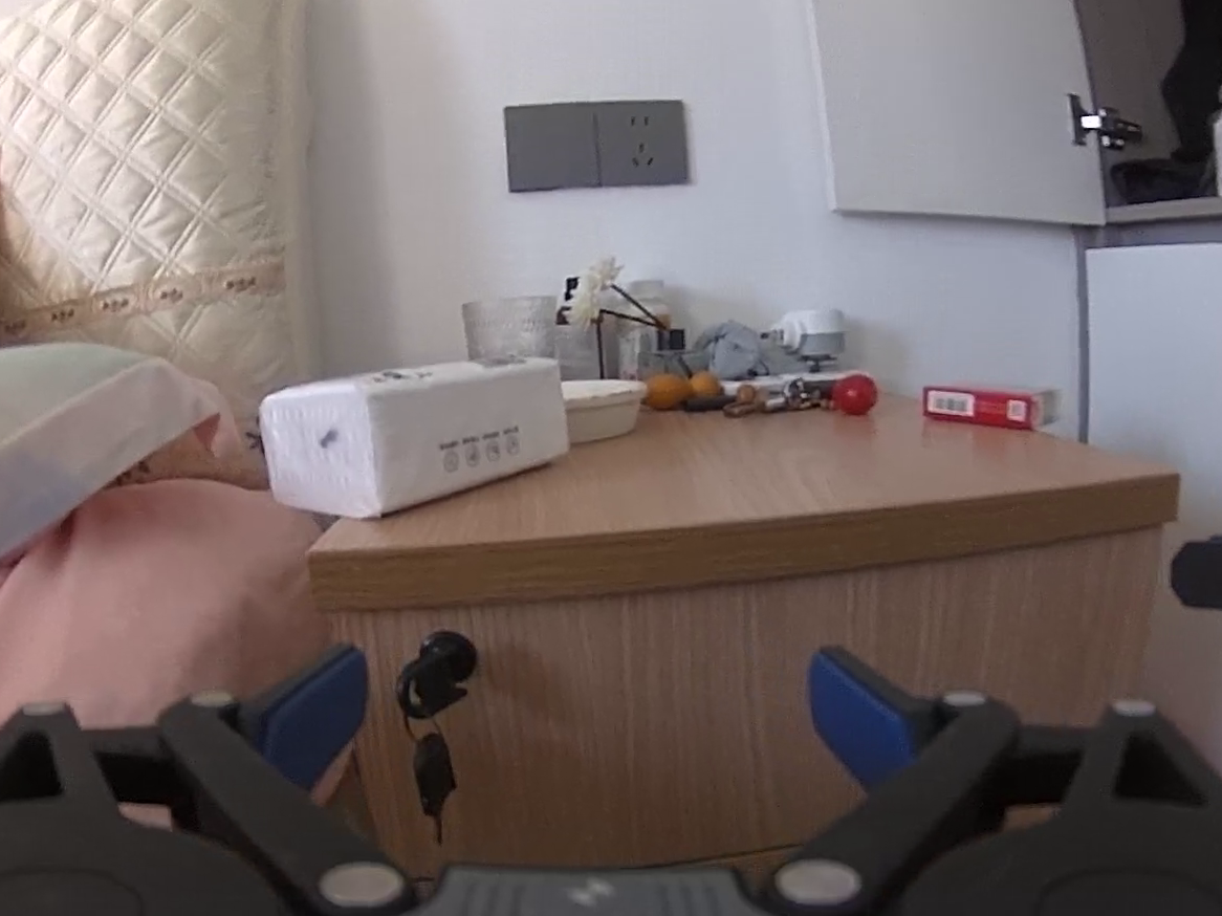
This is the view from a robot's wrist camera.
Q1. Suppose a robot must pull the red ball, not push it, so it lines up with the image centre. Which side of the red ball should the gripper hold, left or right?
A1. Left.

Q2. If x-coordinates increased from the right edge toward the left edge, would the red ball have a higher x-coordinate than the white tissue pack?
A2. No.

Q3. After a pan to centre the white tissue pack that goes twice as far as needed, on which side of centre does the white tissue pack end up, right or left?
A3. Right.

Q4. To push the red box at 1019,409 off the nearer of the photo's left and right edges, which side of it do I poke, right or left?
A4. Left.

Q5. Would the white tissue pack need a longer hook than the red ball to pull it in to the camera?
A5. No.

